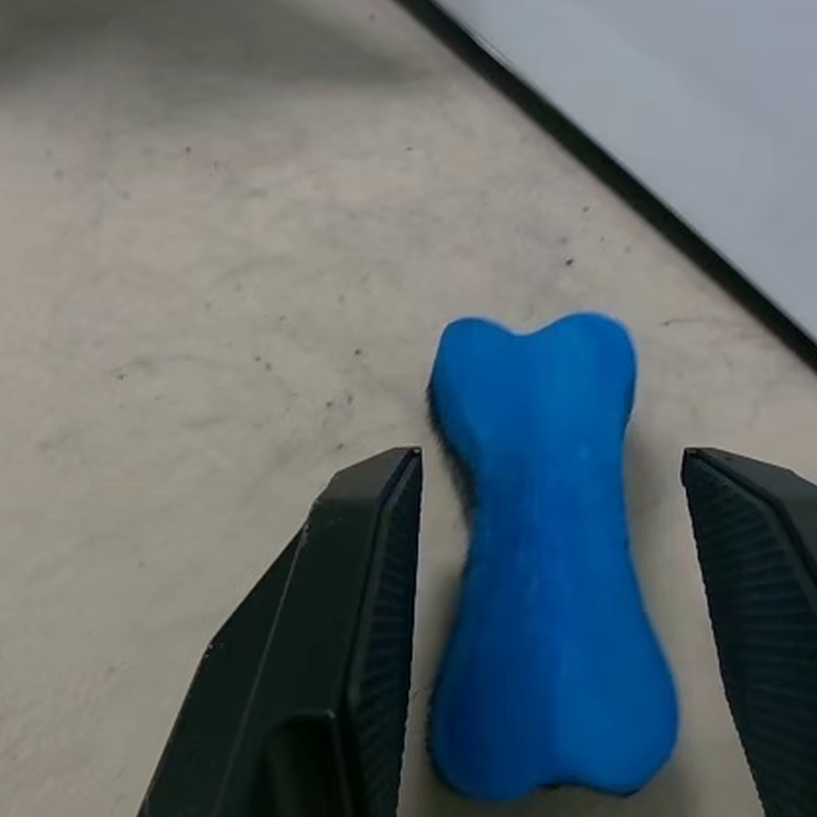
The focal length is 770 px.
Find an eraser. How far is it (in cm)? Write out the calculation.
Pixel: (548, 548)
Opposite edges: (551, 323), (554, 786)
Size in the image = √((554 − 551)² + (786 − 323)²) = 463 px
Actual size ≈ 7.2 cm
Depth = focal length × actual size ÷ size in the image = 770 × 7.2 ÷ 463 = 12.0 cm
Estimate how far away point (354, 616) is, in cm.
6.8
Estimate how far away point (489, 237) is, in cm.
17.0
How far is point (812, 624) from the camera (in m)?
0.069
